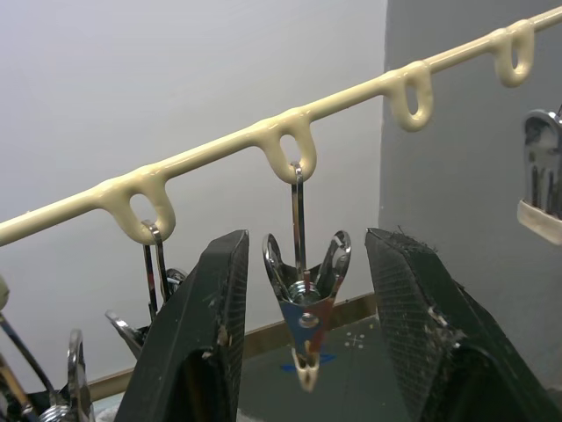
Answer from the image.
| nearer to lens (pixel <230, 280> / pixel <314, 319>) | Pixel <230, 280>. |
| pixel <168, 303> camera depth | 6.9cm. |
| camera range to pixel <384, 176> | 93.0cm. |
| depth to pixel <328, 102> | 11.2cm. |
